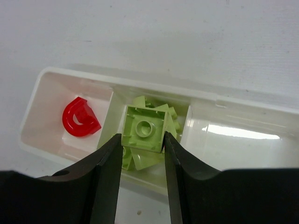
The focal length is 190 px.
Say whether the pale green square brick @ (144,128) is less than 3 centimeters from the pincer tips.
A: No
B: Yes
B
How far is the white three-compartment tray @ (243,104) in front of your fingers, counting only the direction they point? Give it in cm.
2.0 centimeters
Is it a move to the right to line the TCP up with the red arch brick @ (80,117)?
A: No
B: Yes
A
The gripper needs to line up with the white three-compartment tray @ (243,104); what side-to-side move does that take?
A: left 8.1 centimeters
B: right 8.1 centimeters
B
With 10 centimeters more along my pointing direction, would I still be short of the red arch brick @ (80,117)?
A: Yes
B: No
B
